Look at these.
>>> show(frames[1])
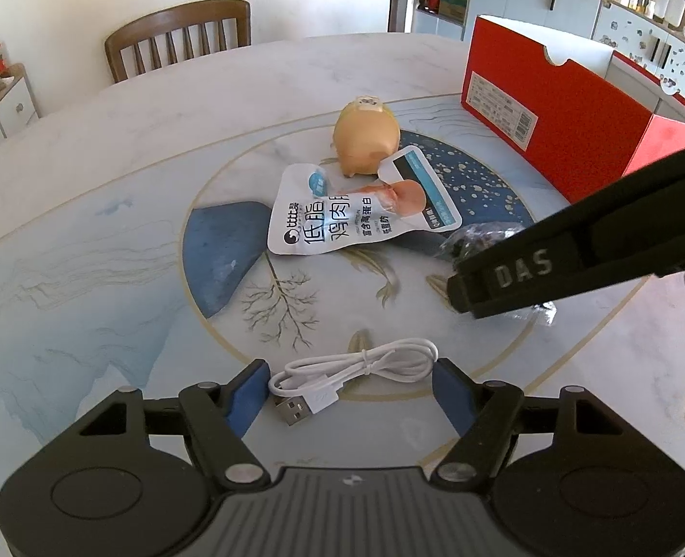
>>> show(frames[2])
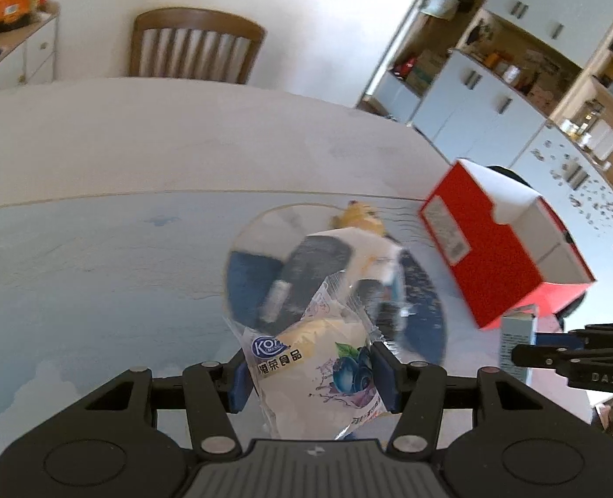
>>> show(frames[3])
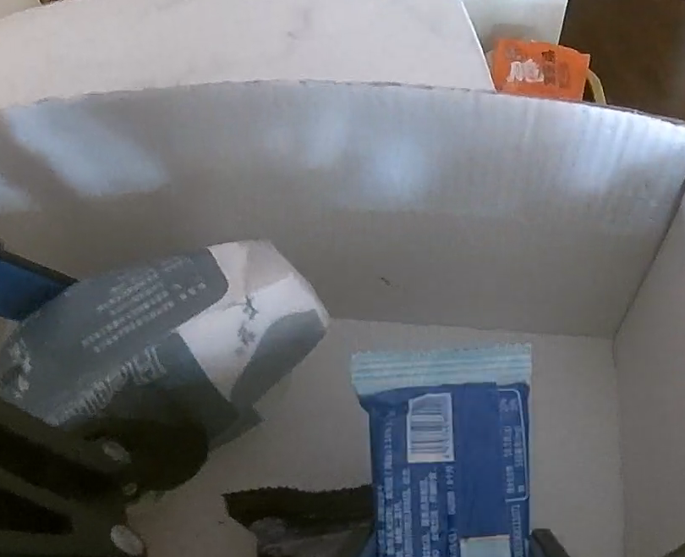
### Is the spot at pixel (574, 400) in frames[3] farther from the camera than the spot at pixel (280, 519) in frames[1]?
Yes.

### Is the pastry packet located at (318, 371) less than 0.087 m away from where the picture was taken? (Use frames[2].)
No.

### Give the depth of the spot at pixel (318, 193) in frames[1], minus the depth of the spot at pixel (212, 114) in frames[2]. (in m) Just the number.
-0.18

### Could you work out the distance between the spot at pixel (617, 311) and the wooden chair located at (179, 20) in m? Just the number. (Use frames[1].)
1.23

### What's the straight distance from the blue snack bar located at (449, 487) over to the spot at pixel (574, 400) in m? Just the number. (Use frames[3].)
0.11

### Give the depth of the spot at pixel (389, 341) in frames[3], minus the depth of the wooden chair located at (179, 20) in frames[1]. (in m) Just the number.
-0.57

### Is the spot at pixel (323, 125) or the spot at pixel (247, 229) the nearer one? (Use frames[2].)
spot at pixel (247, 229)

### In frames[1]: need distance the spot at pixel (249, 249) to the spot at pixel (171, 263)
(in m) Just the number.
0.05

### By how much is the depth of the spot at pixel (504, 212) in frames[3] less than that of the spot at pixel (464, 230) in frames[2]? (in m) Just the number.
0.19

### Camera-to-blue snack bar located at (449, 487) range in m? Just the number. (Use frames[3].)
0.12

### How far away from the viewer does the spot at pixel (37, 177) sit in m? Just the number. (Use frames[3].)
0.20

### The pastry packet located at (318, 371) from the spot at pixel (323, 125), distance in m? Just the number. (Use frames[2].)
0.47

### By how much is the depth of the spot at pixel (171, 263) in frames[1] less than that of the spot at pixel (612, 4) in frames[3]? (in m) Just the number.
1.65

